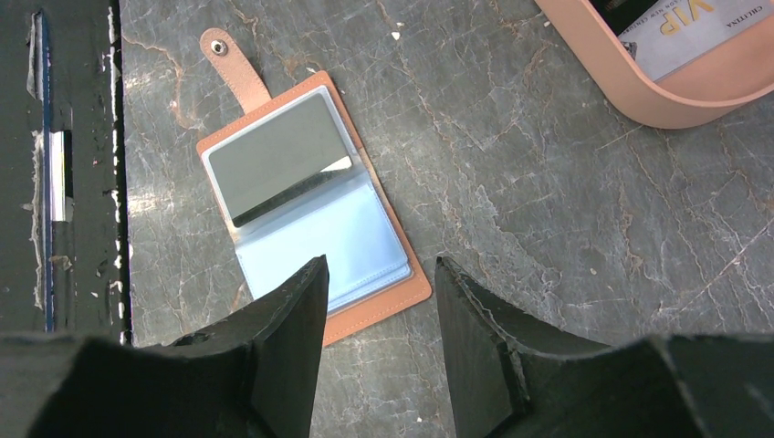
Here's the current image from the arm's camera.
Do I correct left or right to get aligned with the card holder at 334,219?
=> Hmm, left.
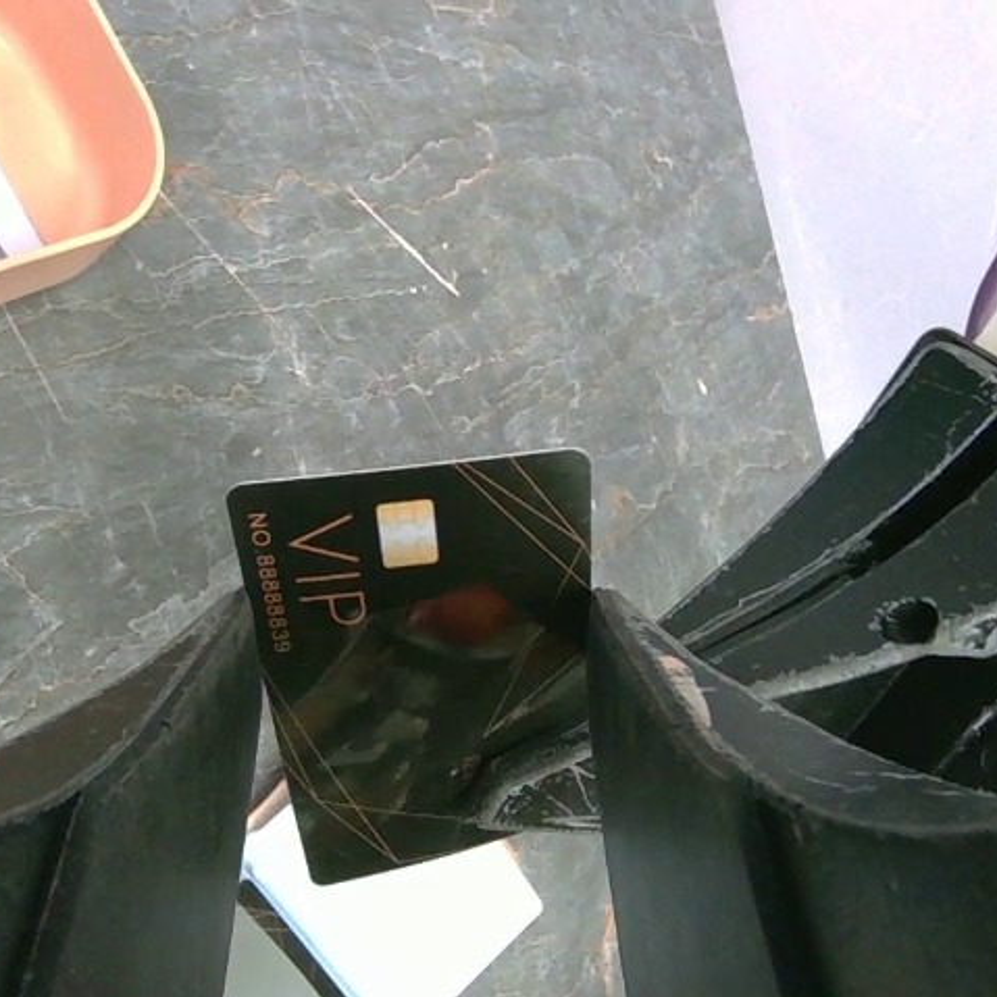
Do I correct left or right to get aligned with the tray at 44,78?
=> Hmm, left.
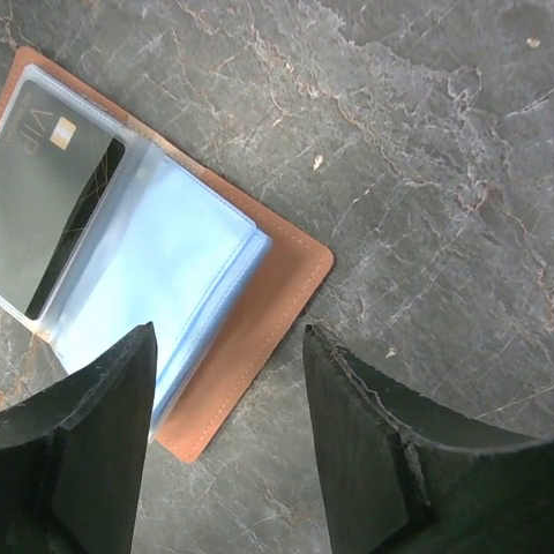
Do I correct left or right to get aligned with the black VIP credit card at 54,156?
=> Hmm, left.
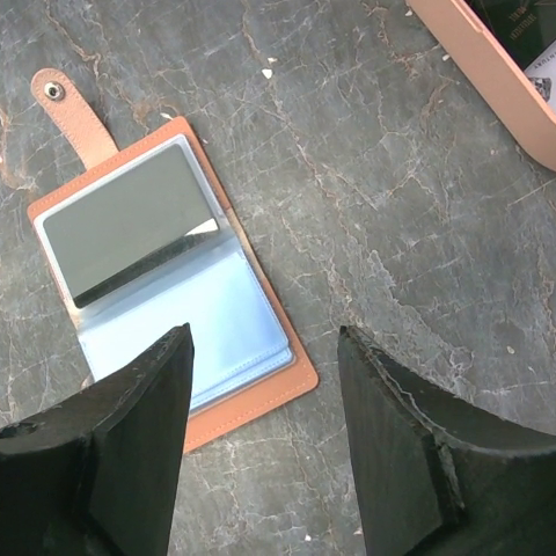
Do I correct left or right to get aligned with the black gold-edged VIP card at 526,23?
=> Hmm, right.
